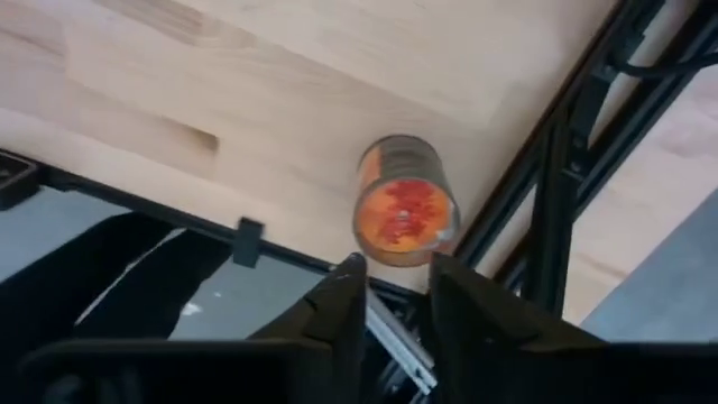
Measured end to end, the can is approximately 4.4 in.
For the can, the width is 2.9 in.
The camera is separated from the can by 11.0 in.
